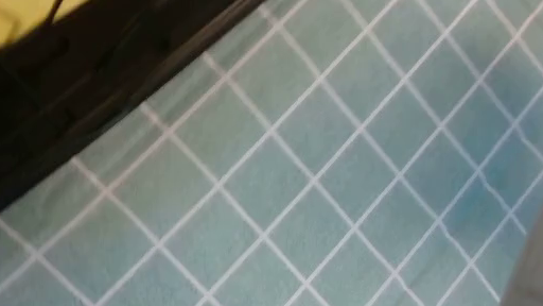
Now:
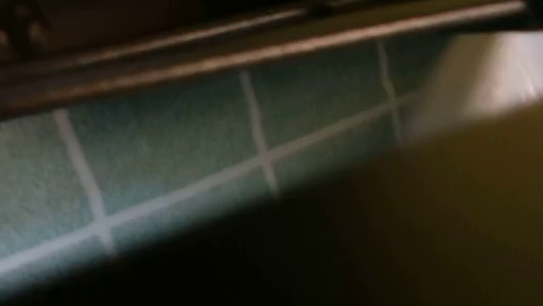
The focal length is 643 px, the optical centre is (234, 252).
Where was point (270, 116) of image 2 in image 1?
[103, 172]
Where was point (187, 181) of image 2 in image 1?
[70, 220]
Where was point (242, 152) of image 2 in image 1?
[94, 196]
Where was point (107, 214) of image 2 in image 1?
[36, 250]
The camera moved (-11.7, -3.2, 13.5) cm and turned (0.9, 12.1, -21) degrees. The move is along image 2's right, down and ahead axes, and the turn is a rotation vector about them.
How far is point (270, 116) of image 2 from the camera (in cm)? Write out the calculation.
Same point in image 1: (103, 172)
Lens distortion: small
With the camera's turn undone = (103, 172) rotated by (-0.9, -12.1, 21) degrees = (-4, 108)
Parallax in x = -4 - 270 = -274 px
Pixels from centre = -4 - 234 = -238 px
Depth = (focal length * move right - pixels from centre * move ahead) / parallax = (643 * (-11.7) - (-238) * 13.5) / (-274) = (-7523.1 - (-3213)) / (-274) = -4310.1 / (-274) = 15.7 cm
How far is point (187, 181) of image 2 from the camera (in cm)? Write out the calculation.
Same point in image 1: (70, 220)
Lens distortion: small
With the camera's turn undone = (70, 220) rotated by (-0.9, -12.1, 21) degrees = (-59, 141)
Parallax in x = -59 - 187 = -246 px
Pixels from centre = -59 - 234 = -293 px
Depth = (focal length * move right - pixels from centre * move ahead) / parallax = (643 * (-11.7) - (-293) * 13.5) / (-246) = (-7523.1 - (-3955.5)) / (-246) = -3567.6 / (-246) = 14.5 cm
